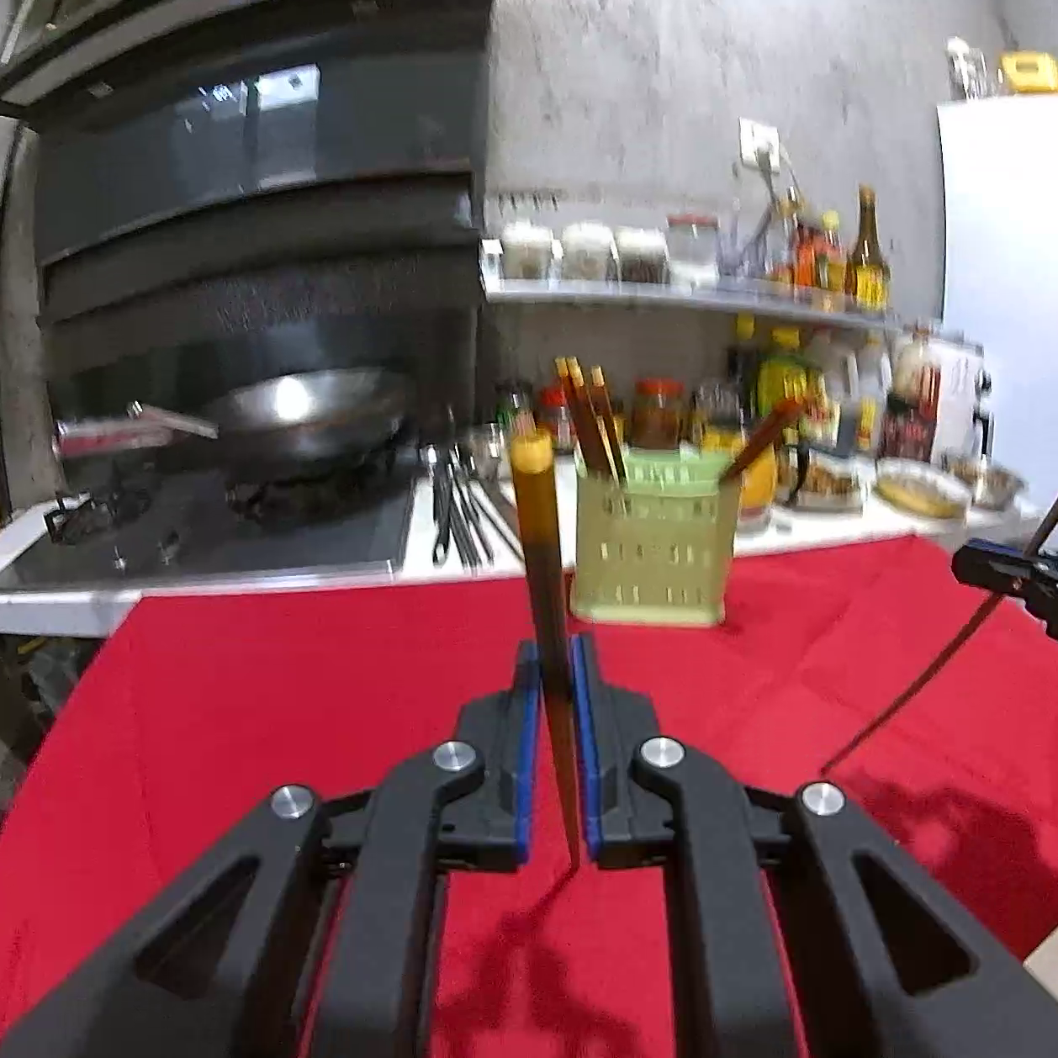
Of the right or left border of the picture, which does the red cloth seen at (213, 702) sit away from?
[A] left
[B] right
[B] right
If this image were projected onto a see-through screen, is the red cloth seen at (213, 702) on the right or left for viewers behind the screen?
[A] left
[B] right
[B] right
